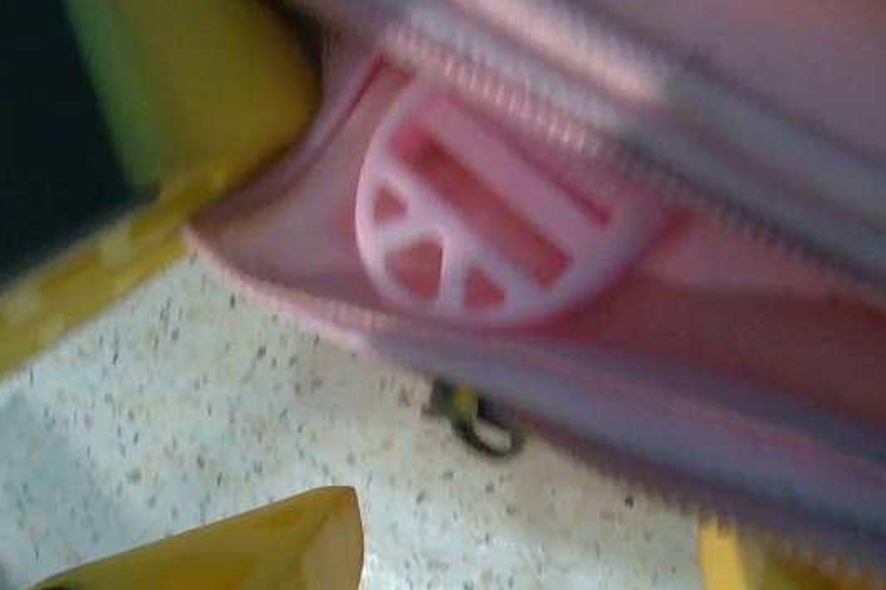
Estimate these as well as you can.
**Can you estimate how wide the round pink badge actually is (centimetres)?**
1.9 centimetres wide.

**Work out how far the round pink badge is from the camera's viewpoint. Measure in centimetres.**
Roughly 6.5 centimetres.

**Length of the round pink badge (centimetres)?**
Estimated 2.8 centimetres.

